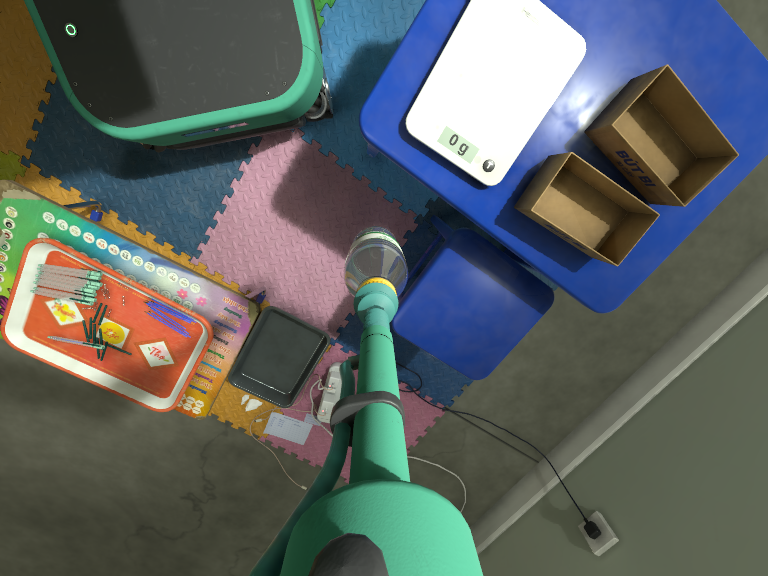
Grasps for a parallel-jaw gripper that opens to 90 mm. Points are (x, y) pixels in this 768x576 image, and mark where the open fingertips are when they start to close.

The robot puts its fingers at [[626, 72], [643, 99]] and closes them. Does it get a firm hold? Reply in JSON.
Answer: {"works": true}

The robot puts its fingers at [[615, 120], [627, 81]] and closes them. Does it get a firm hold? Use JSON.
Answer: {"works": false, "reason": "slips"}

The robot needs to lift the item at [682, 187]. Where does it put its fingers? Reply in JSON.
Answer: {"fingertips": [[632, 196], [659, 169]]}

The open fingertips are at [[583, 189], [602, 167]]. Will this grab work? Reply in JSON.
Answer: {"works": true}

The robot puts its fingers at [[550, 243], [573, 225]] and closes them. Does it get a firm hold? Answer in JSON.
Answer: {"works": true}

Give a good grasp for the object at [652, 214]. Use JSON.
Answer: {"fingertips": [[593, 195], [609, 173]]}

